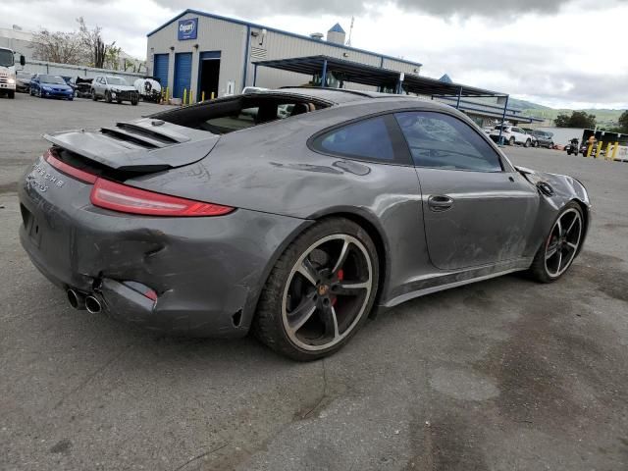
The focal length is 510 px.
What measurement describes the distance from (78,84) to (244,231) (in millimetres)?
38256

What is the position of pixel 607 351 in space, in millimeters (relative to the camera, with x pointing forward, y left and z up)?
(3068, -1779, -704)

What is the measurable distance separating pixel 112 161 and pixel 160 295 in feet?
1.97

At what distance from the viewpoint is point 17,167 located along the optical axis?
702 centimetres

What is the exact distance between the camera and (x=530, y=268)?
4.11 meters

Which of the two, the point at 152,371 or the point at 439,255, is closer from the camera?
the point at 152,371

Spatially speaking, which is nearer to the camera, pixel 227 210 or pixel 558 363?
pixel 227 210

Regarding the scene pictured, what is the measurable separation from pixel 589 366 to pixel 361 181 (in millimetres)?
1688

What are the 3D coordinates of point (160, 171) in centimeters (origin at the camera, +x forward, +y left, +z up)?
(216, 66, 27)

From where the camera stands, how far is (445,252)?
10.0 feet

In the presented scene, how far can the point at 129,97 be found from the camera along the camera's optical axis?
29.9 metres

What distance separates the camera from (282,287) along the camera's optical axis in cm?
229

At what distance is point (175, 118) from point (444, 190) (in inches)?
68.0

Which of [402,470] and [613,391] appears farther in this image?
[613,391]

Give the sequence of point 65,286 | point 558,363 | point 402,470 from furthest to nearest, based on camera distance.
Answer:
point 558,363 → point 65,286 → point 402,470

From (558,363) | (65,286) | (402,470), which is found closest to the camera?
(402,470)

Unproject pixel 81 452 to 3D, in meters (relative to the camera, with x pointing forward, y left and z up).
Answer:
(1.82, 0.84, -0.78)

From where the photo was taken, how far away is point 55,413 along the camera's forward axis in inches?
79.5

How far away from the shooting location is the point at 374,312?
285cm

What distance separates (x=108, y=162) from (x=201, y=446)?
121 cm

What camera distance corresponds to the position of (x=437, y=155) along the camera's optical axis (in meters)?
3.08

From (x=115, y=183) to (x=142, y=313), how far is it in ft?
1.82

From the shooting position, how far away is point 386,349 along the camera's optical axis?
9.28 feet
